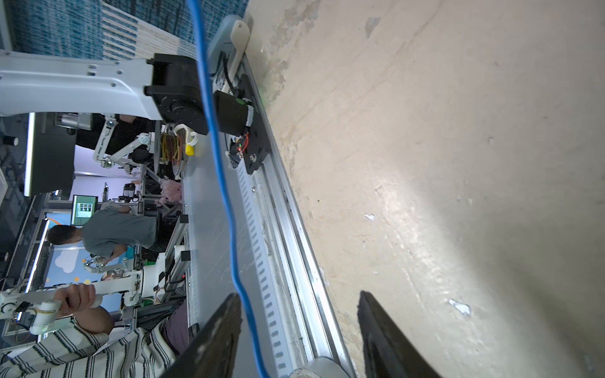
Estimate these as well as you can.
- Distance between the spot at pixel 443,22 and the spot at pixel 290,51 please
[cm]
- ~21.3 cm
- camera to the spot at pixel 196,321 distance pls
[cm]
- ~54.7 cm
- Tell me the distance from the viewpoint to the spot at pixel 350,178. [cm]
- ~20.7 cm
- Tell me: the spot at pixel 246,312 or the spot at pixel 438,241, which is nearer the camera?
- the spot at pixel 438,241
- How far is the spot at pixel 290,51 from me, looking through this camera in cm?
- ~31.3 cm
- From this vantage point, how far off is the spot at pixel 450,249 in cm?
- ~13.9 cm
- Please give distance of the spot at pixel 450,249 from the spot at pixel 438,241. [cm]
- ~0.8 cm
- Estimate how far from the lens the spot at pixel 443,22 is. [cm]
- ~15.3 cm
